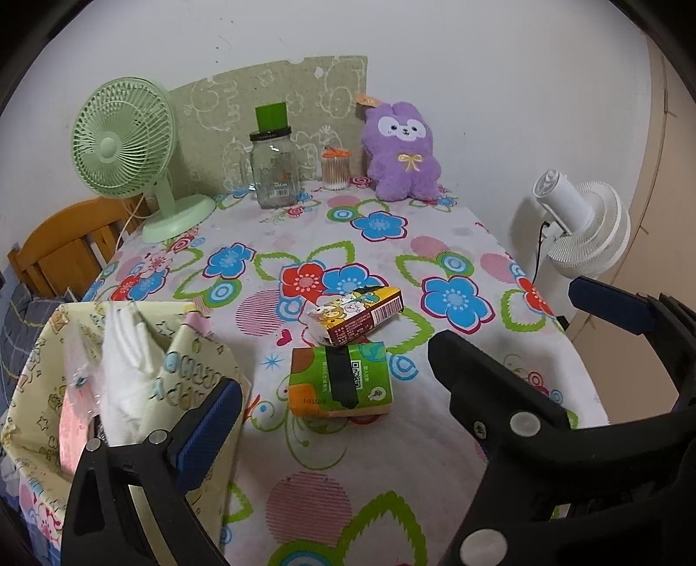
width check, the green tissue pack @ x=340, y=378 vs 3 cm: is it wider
yes
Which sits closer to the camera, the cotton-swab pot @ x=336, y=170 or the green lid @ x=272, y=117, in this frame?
The green lid.
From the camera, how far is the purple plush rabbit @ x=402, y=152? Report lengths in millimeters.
406 mm or so.
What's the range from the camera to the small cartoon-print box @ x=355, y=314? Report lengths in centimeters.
That's 20.3 cm.
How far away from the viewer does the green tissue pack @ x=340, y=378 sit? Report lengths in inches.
7.4 in from the camera.
